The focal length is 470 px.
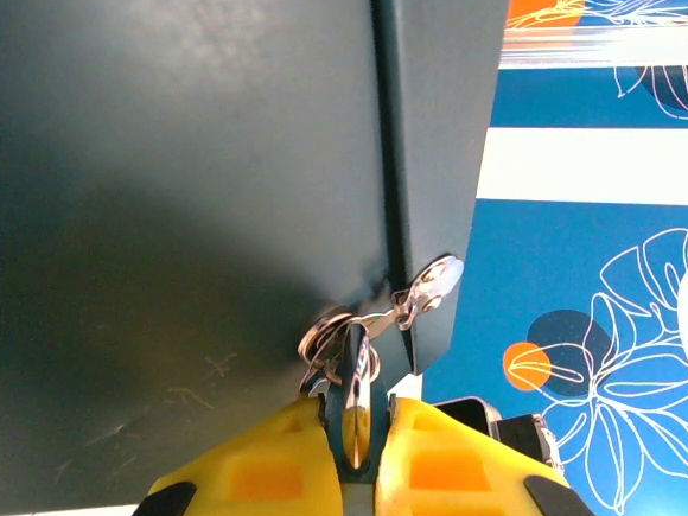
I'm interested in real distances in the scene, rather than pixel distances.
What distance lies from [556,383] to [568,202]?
0.249 m

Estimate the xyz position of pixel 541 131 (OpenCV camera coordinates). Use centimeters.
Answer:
(29.0, -18.6, 67.4)

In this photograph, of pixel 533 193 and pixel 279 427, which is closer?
pixel 279 427

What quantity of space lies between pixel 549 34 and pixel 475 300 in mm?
407

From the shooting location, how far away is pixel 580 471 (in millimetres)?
569

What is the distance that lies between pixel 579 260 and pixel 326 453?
64.2cm

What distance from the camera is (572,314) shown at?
24.08 inches

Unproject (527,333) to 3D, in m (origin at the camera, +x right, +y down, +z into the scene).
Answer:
(0.244, 0.101, 0.617)

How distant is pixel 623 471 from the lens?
56.0 cm

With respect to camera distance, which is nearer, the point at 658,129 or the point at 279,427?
the point at 279,427

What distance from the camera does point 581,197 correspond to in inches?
25.31

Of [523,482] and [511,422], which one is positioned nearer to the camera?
[523,482]

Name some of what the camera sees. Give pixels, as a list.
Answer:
- padlock (352, 380)

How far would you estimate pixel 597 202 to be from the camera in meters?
0.638

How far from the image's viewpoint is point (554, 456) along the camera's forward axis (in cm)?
20.7

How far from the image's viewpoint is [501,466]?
6.5 centimetres

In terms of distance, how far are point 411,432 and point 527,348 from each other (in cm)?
59.1

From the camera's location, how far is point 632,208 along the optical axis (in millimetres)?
627
